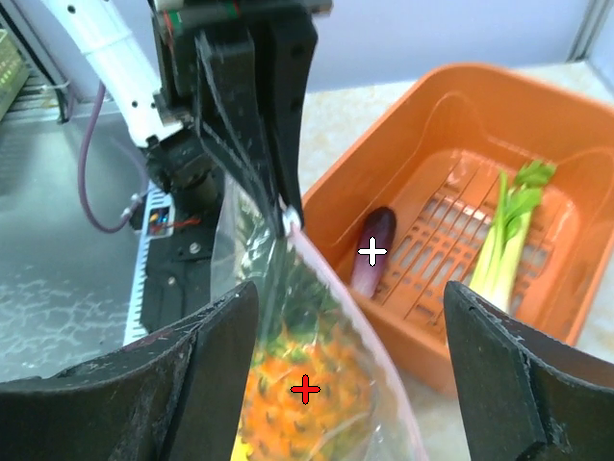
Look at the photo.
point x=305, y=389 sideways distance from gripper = left by 3.2 cm
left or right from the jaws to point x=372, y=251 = right
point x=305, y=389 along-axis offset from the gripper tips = 1.4 cm
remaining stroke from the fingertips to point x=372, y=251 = 23.2 cm
